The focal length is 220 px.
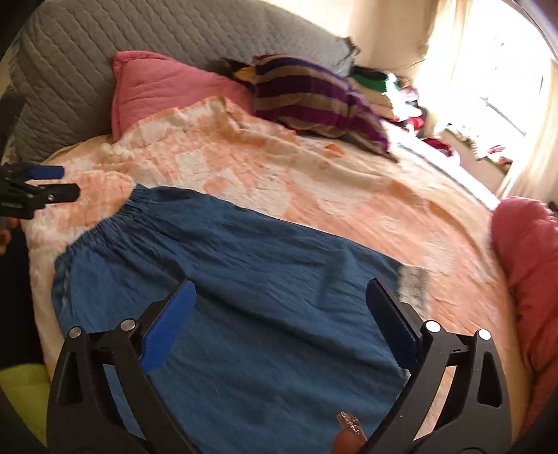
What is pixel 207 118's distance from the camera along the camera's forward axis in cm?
51.8

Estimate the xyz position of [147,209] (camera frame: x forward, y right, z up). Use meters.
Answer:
(0.293, -0.206, 0.022)

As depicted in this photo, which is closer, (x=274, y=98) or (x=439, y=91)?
(x=274, y=98)

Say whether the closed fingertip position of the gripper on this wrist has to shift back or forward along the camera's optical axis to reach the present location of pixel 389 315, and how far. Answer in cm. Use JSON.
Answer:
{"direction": "back", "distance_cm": 5.1}

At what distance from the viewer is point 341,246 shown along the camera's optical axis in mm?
321

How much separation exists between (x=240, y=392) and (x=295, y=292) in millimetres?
133

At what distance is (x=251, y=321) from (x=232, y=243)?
118 millimetres

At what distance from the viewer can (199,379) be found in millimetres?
152

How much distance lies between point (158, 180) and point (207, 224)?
0.564 feet

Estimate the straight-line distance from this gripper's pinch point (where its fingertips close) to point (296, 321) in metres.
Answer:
0.114

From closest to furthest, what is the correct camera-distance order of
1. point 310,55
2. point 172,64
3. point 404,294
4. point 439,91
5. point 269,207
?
point 404,294 → point 269,207 → point 172,64 → point 310,55 → point 439,91

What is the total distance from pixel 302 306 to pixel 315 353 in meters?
0.057

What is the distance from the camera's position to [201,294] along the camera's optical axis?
220mm

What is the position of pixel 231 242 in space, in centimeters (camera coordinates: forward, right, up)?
(29.2, -6.5, -2.7)

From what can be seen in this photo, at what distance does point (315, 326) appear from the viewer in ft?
0.713

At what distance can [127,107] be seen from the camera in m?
0.419

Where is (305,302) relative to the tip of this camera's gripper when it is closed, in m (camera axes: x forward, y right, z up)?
(0.110, 0.031, -0.057)

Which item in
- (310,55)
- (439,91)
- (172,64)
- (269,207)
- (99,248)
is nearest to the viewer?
(99,248)

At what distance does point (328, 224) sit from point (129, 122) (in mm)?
543

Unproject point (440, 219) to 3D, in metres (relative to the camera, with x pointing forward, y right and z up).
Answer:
(0.467, 0.443, 0.011)

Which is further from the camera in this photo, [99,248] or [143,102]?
[143,102]

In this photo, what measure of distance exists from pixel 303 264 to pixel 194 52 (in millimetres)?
812

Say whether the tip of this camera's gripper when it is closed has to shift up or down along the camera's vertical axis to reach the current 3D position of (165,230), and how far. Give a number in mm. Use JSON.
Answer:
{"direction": "up", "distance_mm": 26}

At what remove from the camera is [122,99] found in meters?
0.416

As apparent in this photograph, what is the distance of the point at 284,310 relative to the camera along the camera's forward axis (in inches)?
8.71

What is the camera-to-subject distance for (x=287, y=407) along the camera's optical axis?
0.480ft

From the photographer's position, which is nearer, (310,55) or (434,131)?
(310,55)
